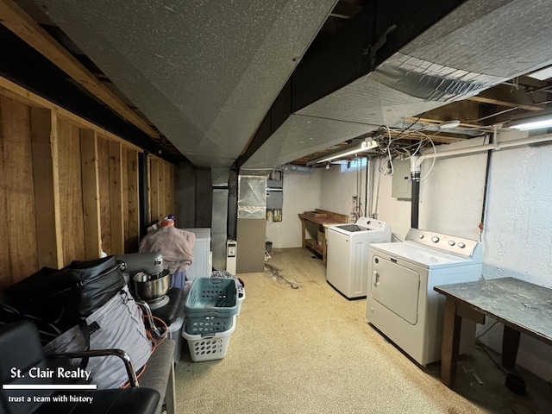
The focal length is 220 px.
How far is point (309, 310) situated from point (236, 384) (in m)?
1.30

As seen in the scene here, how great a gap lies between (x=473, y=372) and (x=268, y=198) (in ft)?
13.8

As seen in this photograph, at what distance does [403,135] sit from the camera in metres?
2.25

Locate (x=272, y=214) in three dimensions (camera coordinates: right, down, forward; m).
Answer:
(-0.08, 0.18, 5.53)

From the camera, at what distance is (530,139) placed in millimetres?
1786

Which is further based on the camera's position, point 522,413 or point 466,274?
point 466,274

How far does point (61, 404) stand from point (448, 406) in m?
2.25

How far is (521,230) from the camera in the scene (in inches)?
76.0

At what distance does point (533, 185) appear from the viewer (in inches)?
73.2

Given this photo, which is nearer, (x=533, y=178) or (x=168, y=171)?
(x=533, y=178)

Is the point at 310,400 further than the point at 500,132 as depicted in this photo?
No

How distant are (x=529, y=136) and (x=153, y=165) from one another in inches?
155

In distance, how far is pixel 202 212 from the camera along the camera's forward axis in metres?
4.67

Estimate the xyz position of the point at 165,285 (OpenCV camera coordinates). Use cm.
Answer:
(-90, 63, 178)

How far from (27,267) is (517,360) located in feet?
12.1

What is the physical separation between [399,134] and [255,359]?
2.60m

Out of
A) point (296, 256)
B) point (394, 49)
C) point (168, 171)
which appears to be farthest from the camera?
point (296, 256)

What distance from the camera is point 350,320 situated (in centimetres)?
259

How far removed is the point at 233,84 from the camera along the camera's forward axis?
0.84 meters

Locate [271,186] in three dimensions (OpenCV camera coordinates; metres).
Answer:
(-0.11, -0.49, 5.32)

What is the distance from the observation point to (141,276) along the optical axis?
1693 mm

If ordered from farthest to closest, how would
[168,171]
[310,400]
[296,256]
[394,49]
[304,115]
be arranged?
[296,256]
[168,171]
[310,400]
[304,115]
[394,49]

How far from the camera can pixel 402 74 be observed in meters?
0.72
